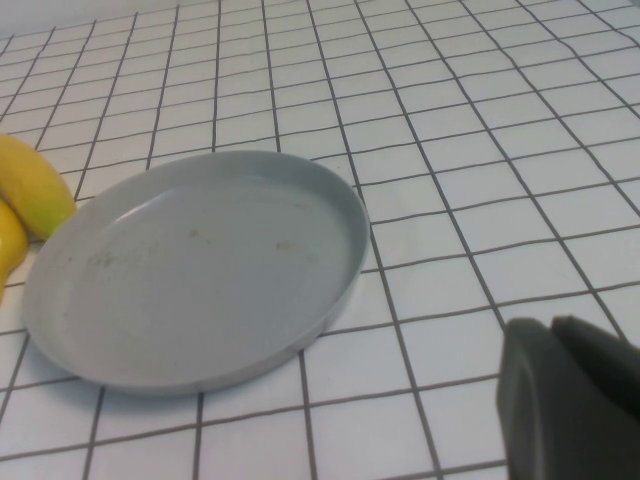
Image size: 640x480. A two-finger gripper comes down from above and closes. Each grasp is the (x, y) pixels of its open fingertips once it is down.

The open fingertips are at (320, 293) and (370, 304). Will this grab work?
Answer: Yes

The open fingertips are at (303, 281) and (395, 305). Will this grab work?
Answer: Yes

